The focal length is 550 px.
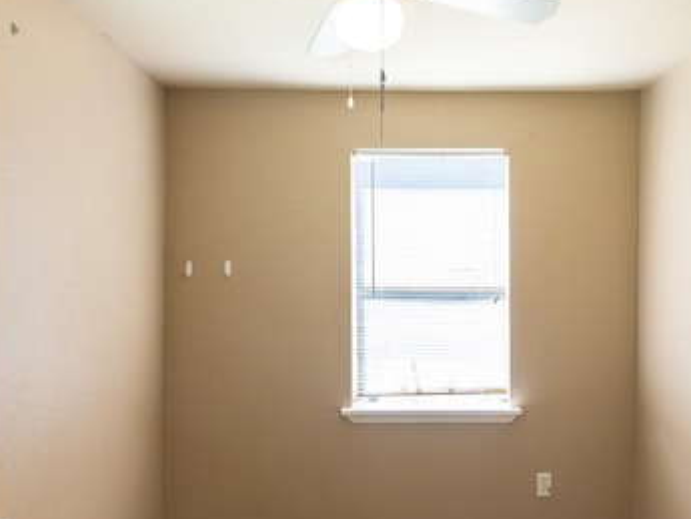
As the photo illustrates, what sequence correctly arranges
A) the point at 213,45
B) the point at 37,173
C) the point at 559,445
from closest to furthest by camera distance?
the point at 37,173 → the point at 213,45 → the point at 559,445

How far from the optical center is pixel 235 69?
8.07 feet

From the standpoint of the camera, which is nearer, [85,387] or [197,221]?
[85,387]

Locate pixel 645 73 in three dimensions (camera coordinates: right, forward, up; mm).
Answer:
(1342, 2431, 827)

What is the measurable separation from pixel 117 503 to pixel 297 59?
1.96 metres

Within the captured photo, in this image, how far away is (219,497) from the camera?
2.72 metres

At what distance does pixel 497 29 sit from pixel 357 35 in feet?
2.87

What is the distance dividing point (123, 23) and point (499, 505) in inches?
105

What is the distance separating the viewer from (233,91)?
2751 millimetres

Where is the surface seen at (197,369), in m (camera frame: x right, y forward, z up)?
(-0.72, 2.73, -0.54)

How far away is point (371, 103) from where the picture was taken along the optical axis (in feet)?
8.99

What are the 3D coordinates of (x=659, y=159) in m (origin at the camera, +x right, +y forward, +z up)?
(1.44, 2.49, 0.46)

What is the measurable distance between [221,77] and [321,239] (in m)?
0.87

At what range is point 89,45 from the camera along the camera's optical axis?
6.72 feet

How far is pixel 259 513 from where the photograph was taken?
272cm

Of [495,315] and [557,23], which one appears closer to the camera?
[557,23]

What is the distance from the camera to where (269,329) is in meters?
2.73

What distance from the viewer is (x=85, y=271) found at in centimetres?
203

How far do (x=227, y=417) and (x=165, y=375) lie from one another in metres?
0.37

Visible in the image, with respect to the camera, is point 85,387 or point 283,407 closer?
point 85,387

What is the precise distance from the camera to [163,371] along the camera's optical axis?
272 cm

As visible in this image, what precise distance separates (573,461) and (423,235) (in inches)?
52.9

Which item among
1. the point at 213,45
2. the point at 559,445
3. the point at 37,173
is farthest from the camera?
the point at 559,445
